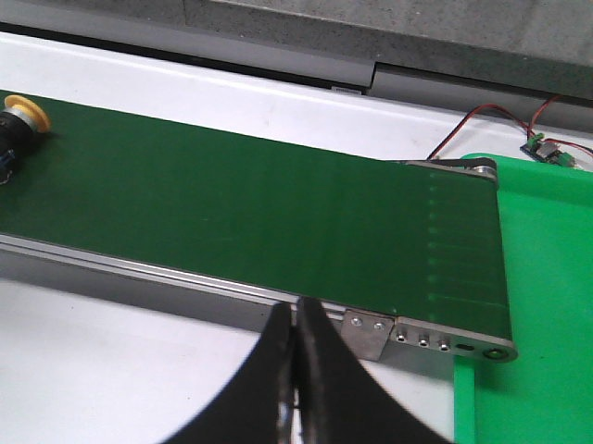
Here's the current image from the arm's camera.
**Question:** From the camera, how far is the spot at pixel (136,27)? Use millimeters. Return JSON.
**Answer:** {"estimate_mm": 569}

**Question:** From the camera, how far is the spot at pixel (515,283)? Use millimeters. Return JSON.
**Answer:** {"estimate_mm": 404}

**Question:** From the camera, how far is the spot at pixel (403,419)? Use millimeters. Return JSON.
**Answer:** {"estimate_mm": 65}

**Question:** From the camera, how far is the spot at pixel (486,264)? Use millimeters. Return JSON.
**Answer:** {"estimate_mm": 336}

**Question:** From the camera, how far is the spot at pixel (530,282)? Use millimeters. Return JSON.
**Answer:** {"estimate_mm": 405}

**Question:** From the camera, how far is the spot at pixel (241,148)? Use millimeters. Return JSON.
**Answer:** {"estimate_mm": 396}

